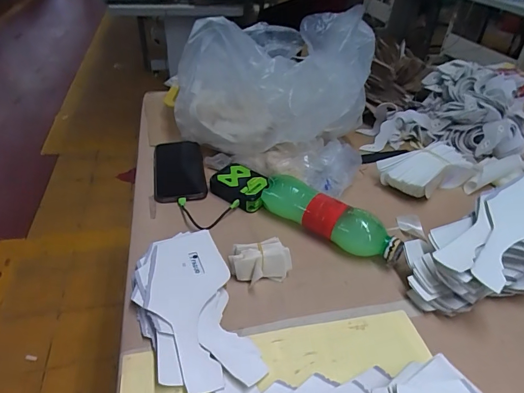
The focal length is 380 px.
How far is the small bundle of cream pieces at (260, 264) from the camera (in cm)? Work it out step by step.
Endpoints: (228, 261), (291, 261)
True size ≈ 8.0 cm
Size in the image = 291 − 228 = 63 px
Depth = focal length × true size ÷ size in the image = 380 × 8.0 ÷ 63 = 48.3 cm
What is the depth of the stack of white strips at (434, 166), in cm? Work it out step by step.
Endpoints: (382, 184), (465, 158)
True size ≈ 14.9 cm
Size in the image = √((465 − 382)² + (184 − 158)²) = 87 px
Depth = focal length × true size ÷ size in the image = 380 × 14.9 ÷ 87 = 65.1 cm
